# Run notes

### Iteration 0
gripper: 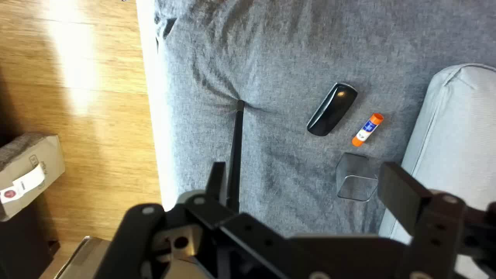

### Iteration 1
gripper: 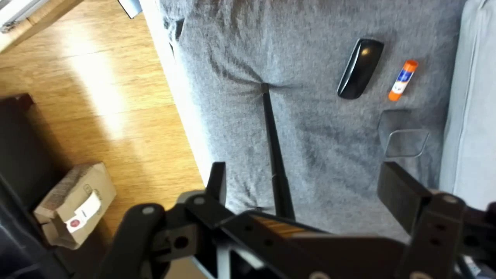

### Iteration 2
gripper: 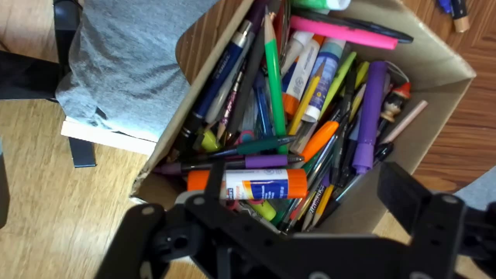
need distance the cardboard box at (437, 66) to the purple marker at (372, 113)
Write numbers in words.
Seven centimetres.
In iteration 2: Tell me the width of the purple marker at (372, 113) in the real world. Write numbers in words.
Two centimetres.
